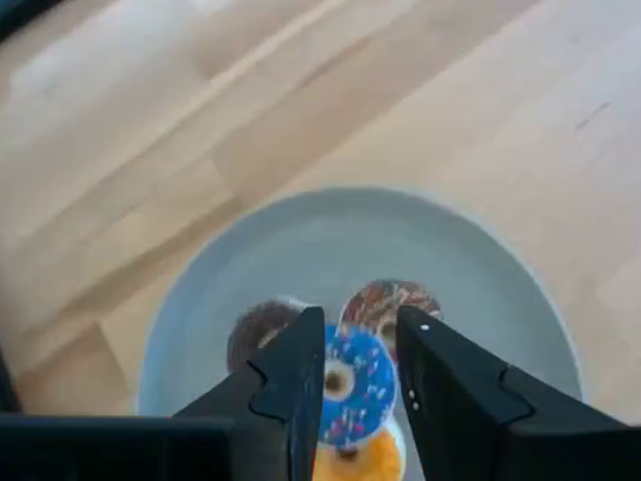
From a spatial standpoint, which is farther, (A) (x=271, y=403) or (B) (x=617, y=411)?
(B) (x=617, y=411)

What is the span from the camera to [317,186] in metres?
0.26

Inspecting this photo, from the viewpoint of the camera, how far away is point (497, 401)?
6.1 centimetres

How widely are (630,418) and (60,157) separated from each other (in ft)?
1.12

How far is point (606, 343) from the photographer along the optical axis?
21.4 cm

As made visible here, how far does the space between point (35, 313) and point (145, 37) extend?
19.5 cm

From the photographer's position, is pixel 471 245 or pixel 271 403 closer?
pixel 271 403

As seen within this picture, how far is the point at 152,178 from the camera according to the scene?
0.886 feet

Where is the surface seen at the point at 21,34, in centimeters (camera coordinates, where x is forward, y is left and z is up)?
(32.1, 21.9, 15.1)

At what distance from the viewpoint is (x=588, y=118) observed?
0.821 ft

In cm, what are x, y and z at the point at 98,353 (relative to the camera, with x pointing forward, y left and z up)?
(24.0, 12.1, -6.1)

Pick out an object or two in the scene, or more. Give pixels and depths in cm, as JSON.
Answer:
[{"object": "grey plate", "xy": [271, 242], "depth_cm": 23.3}, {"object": "orange donut", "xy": [359, 470], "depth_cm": 18.5}, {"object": "blue donut", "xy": [358, 389], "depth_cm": 18.0}]

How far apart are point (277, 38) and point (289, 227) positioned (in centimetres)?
13.7

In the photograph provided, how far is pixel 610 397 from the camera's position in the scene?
207 mm

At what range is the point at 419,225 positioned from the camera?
23.0 centimetres

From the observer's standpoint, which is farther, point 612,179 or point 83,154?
point 83,154

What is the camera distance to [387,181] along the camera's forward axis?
25.2 cm
